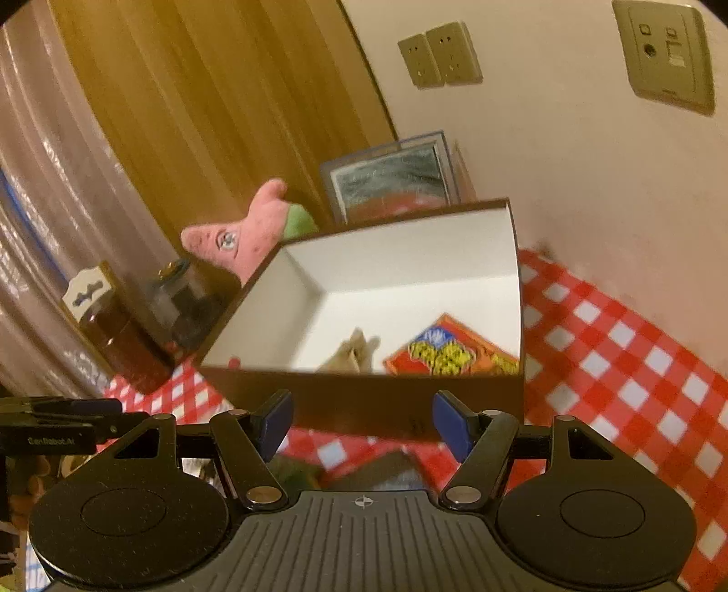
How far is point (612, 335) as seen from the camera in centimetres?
29.4

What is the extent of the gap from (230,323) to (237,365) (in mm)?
54

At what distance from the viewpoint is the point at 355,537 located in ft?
0.151

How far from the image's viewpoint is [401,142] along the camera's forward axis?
48.5 centimetres

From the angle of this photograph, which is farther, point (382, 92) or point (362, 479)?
point (382, 92)

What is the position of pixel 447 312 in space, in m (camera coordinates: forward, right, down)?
(0.423, 0.111, -0.003)

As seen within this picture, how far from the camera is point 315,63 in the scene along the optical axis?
1.649 feet

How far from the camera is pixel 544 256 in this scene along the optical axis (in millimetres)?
432

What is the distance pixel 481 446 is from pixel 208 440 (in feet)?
0.236

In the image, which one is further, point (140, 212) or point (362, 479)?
point (140, 212)

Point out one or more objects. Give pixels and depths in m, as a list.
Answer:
- packet (448, 351): 0.372 m
- jar (187, 301): 0.517 m
- plush (241, 239): 0.534 m

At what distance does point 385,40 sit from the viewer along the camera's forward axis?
17.46 inches

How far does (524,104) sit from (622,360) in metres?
0.303

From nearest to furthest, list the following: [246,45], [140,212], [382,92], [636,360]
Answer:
[636,360]
[246,45]
[382,92]
[140,212]

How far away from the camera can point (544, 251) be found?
42.8 cm

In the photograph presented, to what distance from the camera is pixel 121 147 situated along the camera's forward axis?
0.440m

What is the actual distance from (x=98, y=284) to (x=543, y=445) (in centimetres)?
152.3

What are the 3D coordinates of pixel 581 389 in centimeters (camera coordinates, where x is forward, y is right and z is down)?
(27.3, 21.3, 7.2)
